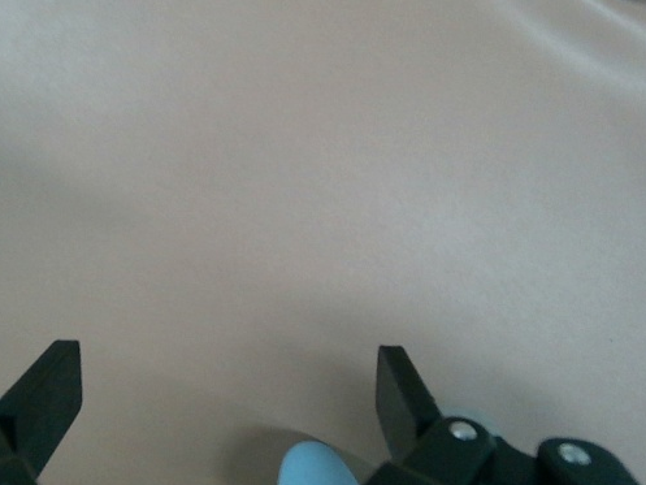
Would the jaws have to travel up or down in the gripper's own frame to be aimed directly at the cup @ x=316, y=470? It's down in the gripper's frame.
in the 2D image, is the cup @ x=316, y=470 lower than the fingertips Yes.
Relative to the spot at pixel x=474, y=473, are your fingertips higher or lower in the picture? The fingertips are higher in the picture.
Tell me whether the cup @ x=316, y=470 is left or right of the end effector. The answer is right.
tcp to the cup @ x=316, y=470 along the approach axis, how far Around 0.224 meters forward.
